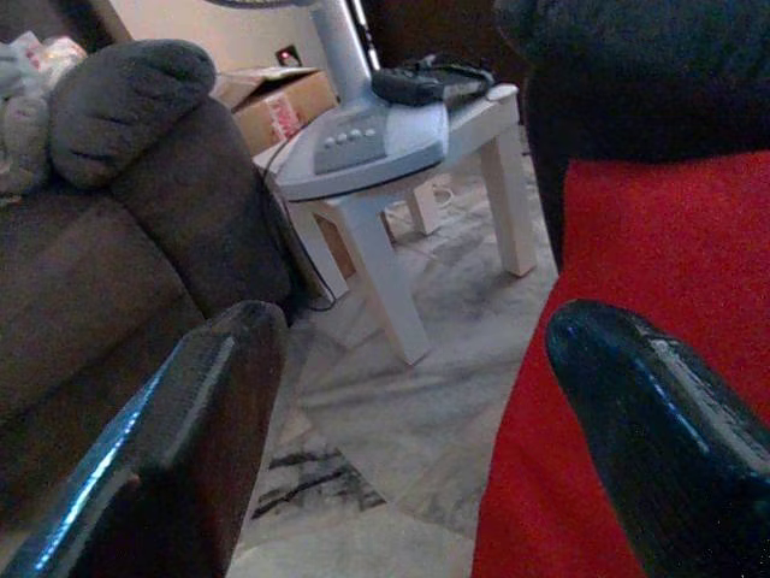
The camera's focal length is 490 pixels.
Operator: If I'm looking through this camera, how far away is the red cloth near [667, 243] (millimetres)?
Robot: In this image, the depth of the red cloth near [667, 243] is roughly 285 millimetres.
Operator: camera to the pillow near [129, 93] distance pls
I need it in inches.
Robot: The estimated depth of the pillow near [129, 93] from the camera is 25.8 inches.
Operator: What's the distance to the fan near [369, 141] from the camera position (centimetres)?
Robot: The distance from the camera to the fan near [369, 141] is 60.1 centimetres.
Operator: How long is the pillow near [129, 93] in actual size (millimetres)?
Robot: Measured along its longest side, the pillow near [129, 93] is about 253 millimetres.
